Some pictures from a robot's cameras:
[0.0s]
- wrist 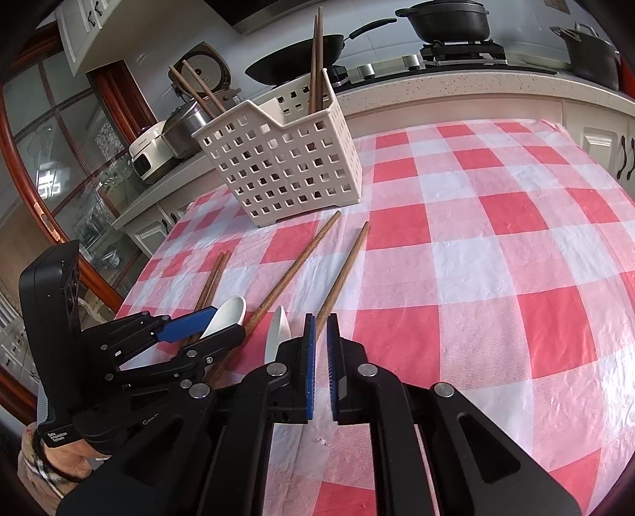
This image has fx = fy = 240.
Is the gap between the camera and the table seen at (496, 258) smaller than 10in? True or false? true
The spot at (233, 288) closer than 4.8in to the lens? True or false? false
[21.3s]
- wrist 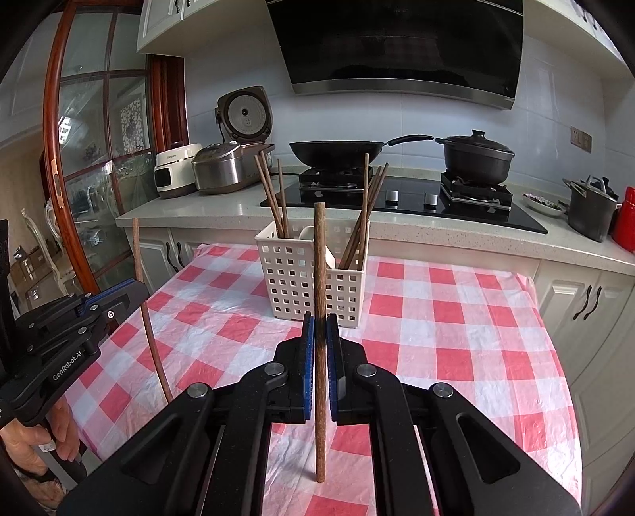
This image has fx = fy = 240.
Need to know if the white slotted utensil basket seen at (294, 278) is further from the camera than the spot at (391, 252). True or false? false
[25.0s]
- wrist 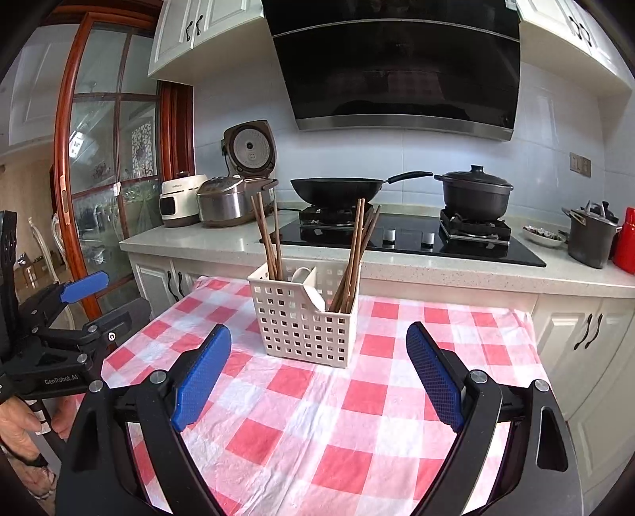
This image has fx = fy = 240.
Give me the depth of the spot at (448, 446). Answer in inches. 8.0in or so.
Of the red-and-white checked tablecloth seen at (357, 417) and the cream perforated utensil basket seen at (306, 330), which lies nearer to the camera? The red-and-white checked tablecloth, by the look of it.
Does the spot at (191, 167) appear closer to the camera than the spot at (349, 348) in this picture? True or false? false
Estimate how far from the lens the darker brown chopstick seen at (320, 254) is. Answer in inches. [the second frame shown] 4.7in or so.
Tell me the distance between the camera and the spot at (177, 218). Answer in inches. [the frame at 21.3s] 26.8in, roughly.
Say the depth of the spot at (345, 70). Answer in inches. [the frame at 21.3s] I'd say 28.1in.
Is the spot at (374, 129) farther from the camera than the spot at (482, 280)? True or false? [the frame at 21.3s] true
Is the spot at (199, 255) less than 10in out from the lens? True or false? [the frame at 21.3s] false
